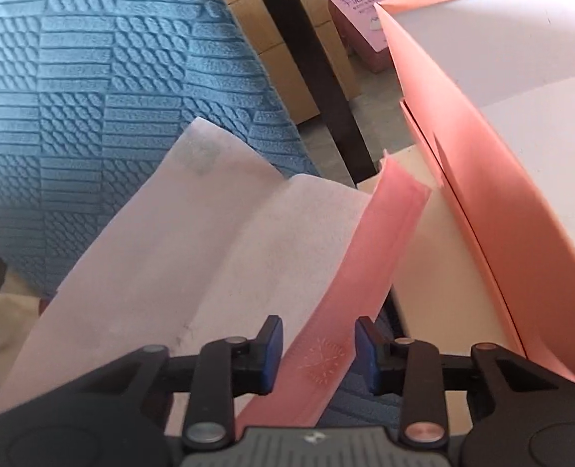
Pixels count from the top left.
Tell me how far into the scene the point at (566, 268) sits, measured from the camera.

about 2.7 in

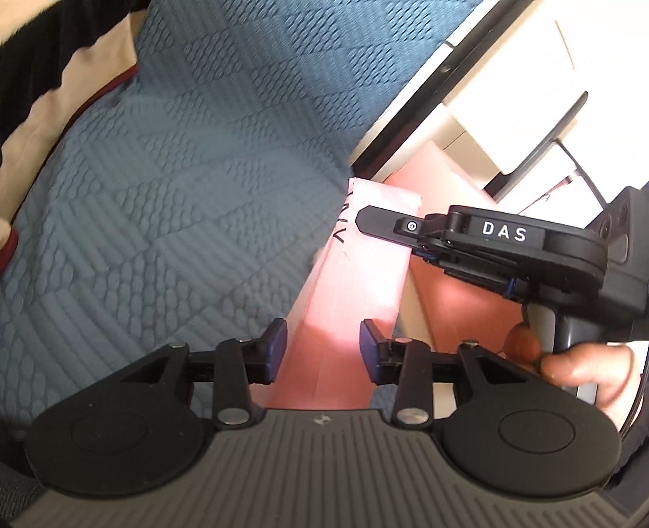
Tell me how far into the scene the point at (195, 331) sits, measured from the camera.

about 7.7 in

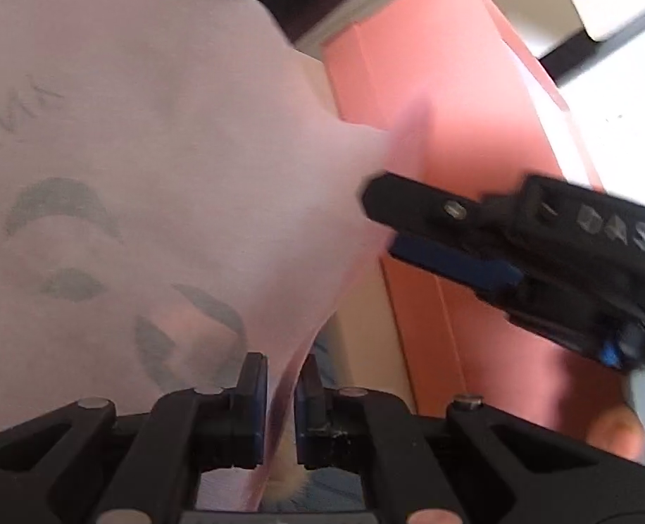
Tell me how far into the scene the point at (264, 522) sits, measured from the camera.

about 2.4 in

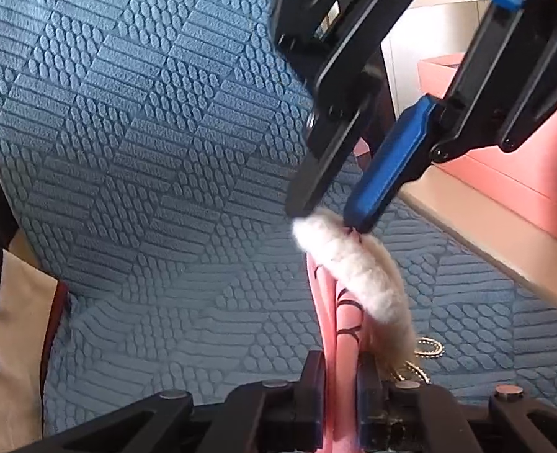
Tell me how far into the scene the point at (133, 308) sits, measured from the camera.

about 16.5 in

